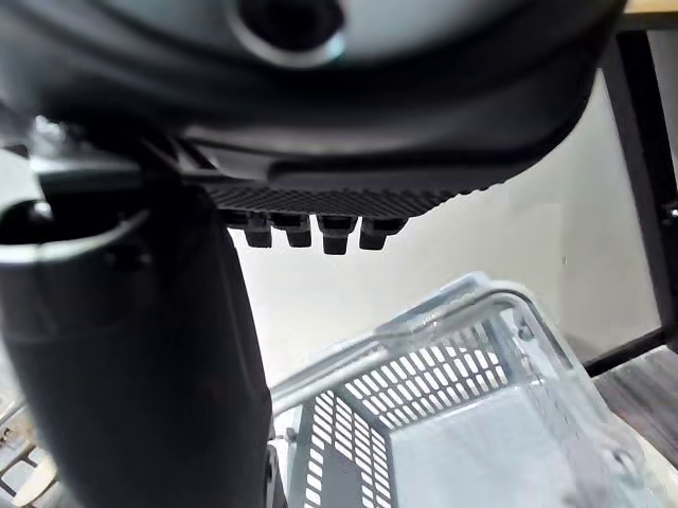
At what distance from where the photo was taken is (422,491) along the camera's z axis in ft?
1.372

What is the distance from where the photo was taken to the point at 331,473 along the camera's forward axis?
37.7 cm

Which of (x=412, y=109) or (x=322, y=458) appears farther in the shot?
(x=322, y=458)

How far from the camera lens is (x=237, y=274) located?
2.74 inches

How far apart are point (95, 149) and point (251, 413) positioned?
61 millimetres

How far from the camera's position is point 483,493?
15.00 inches

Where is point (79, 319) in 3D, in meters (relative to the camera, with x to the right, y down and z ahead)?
(-0.038, 0.009, 0.045)

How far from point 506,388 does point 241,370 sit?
0.483m

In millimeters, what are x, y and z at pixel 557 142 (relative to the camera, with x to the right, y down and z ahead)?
(39, -21, 59)

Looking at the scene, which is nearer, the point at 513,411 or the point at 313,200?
the point at 313,200

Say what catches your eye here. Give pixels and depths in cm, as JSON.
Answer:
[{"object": "basket", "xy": [446, 401], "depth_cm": 47.2}]

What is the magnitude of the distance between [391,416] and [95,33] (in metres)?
0.531

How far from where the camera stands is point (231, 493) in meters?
0.072

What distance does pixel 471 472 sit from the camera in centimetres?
40.4

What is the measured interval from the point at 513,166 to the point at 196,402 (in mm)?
75

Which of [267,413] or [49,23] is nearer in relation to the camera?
[49,23]

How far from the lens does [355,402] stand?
457mm

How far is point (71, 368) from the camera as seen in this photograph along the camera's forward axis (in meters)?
0.048
